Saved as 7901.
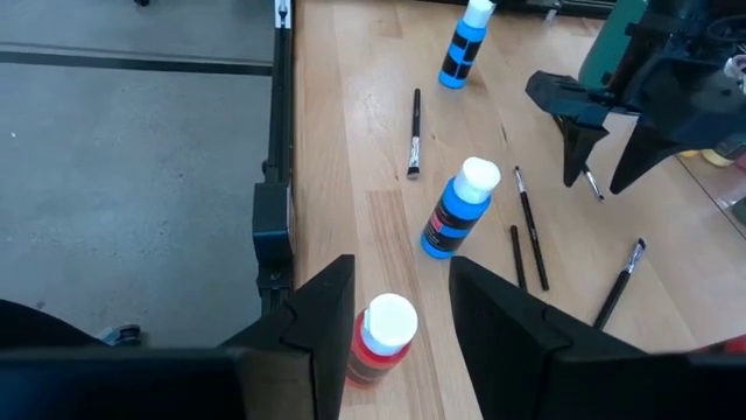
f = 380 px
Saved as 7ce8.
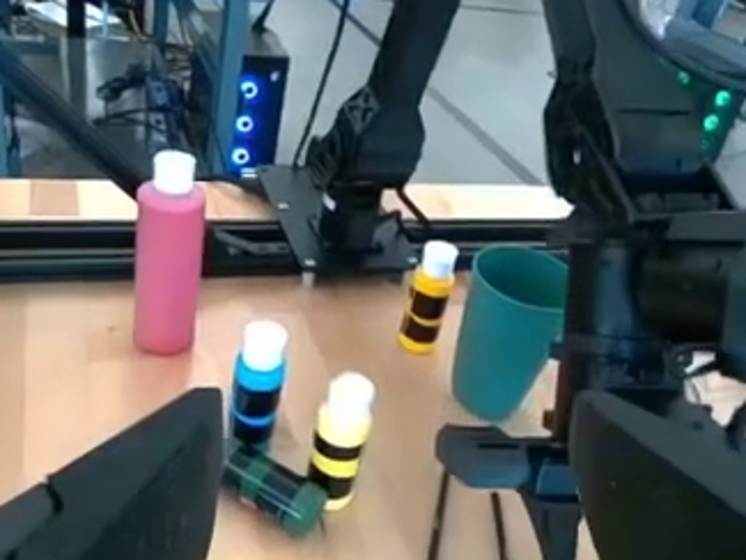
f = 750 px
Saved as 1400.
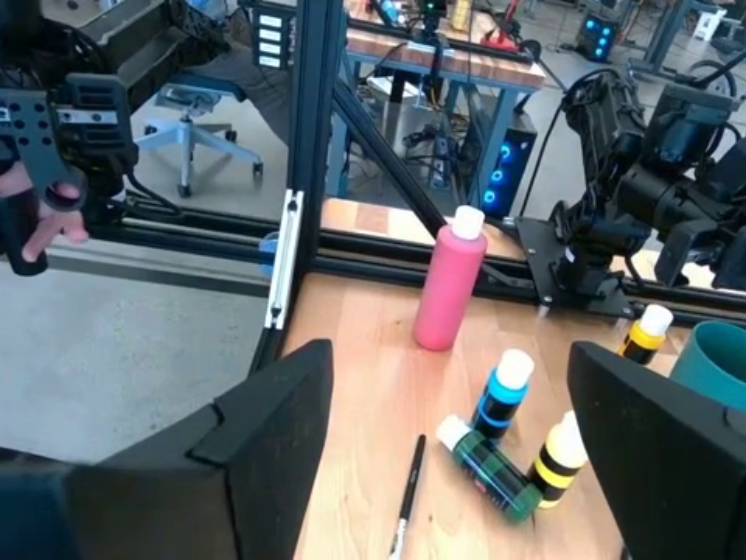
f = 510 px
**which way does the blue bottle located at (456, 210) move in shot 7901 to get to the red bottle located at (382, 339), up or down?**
down

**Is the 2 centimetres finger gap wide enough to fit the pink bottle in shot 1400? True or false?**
false

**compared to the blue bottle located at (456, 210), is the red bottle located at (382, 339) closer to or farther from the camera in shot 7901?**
closer

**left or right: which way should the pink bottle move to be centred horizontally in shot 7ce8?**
right

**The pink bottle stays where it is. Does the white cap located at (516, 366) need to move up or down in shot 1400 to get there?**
up

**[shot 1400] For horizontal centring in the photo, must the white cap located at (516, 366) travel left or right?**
left

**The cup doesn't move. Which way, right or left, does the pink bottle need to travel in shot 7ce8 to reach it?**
right

